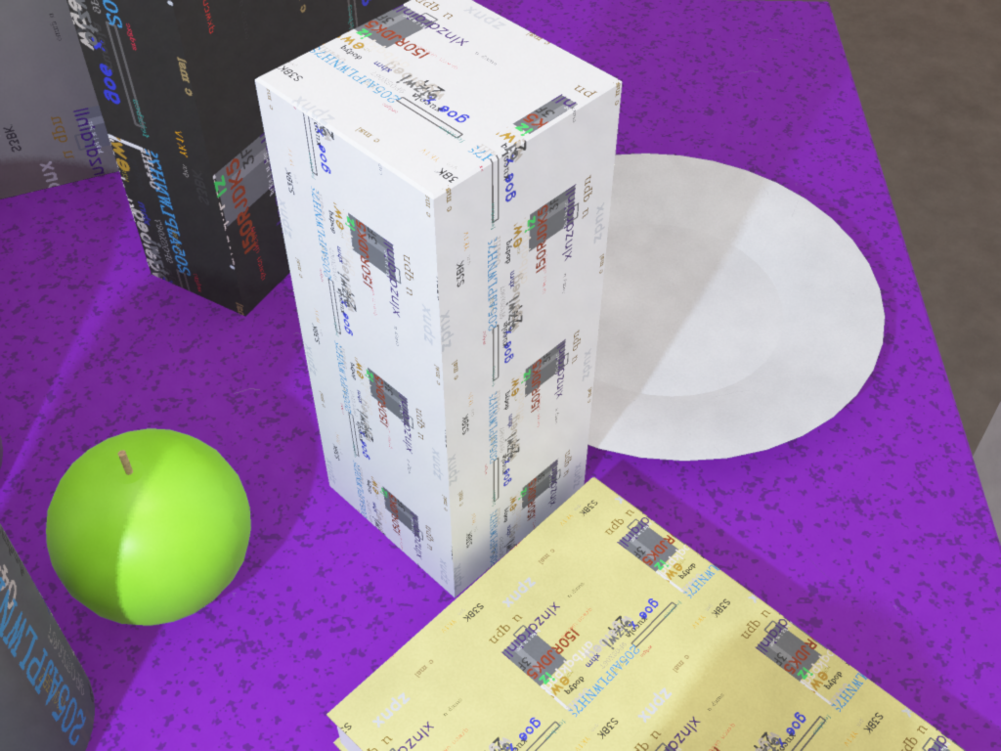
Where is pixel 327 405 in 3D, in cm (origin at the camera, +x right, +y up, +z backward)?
(-6.1, -1.1, -40.7)

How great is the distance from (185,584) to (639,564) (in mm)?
156

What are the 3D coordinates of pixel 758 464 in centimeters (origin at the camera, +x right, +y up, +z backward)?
(10.4, -3.6, -46.2)

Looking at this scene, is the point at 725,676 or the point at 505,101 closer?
the point at 505,101

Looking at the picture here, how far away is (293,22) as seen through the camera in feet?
1.525

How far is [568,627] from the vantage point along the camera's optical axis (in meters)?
0.389

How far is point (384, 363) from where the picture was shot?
1.158 feet

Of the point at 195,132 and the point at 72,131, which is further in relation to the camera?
the point at 72,131

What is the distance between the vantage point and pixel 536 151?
0.989ft

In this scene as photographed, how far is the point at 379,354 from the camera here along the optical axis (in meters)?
0.352

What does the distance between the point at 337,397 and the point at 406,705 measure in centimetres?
10.5

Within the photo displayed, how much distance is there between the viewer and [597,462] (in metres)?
0.463

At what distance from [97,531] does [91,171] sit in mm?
268

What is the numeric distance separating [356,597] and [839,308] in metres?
0.245

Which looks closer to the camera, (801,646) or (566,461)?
(801,646)

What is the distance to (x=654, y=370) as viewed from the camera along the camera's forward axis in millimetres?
490

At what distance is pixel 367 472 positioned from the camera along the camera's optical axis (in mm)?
416
